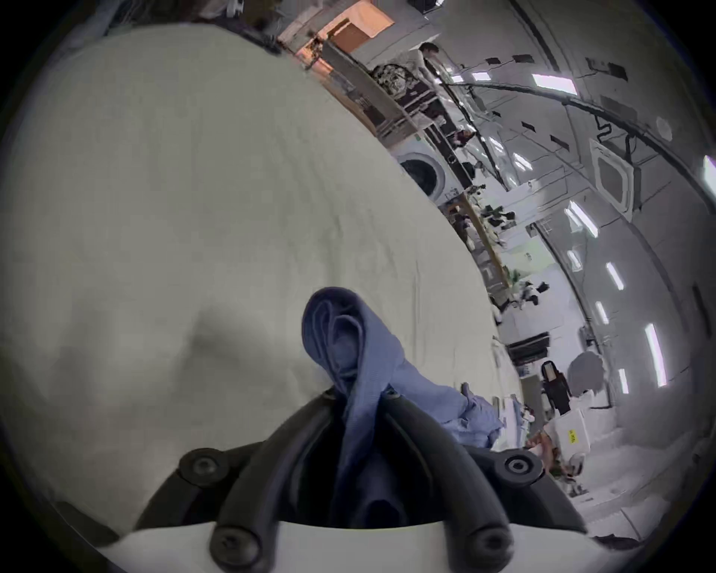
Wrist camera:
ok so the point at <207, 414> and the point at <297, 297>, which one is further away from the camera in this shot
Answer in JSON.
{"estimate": "point at <297, 297>"}
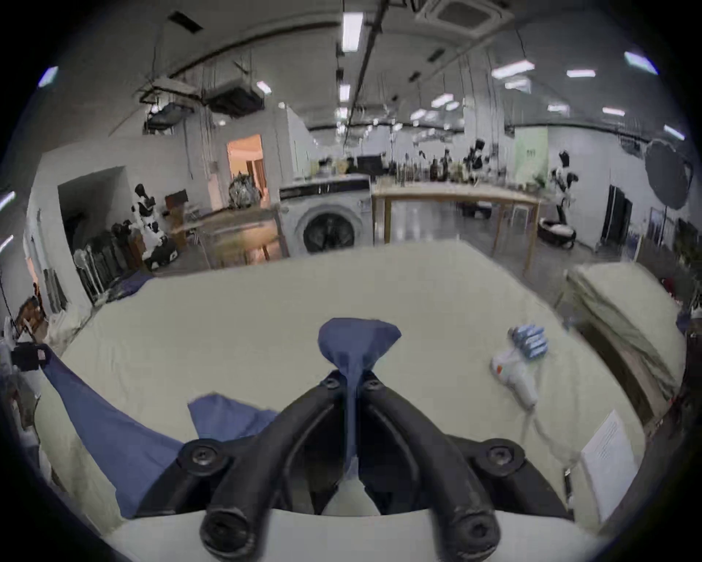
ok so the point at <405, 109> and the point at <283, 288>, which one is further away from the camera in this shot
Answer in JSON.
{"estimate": "point at <405, 109>"}
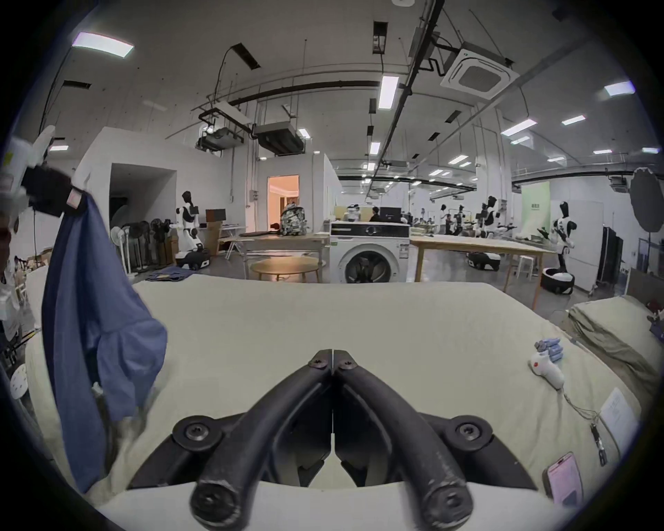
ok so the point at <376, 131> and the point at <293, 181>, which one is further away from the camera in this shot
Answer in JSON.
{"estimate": "point at <376, 131>"}
